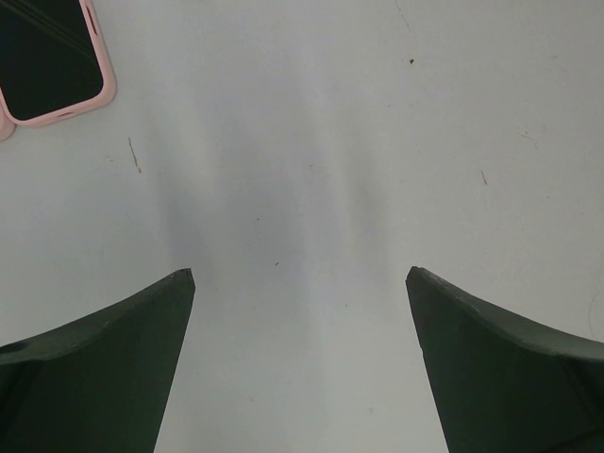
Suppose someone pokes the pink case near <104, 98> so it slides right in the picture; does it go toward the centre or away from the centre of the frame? toward the centre
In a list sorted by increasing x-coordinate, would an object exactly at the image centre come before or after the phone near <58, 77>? after
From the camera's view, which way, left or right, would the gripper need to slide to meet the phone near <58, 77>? left
